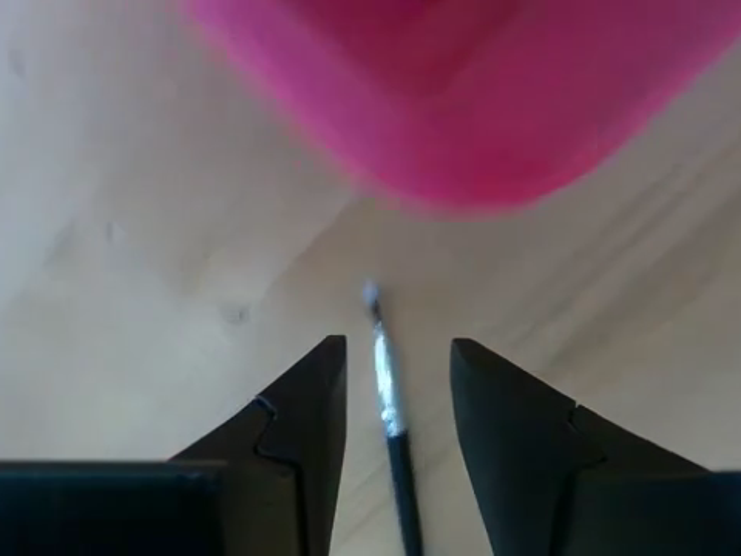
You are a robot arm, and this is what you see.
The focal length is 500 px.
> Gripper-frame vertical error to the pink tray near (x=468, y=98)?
56 millimetres up
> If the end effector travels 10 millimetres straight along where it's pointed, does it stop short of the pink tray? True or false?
true
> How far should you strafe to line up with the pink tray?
16 millimetres to the right
